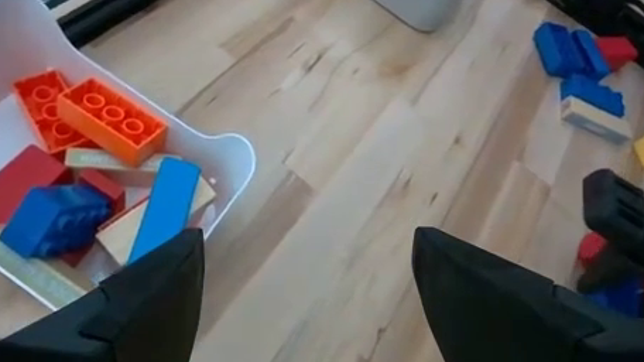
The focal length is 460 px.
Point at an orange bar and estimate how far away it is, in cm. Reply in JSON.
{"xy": [102, 115], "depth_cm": 29.9}
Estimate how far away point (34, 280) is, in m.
0.23
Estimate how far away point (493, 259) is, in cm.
8.5
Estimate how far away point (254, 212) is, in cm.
35.2
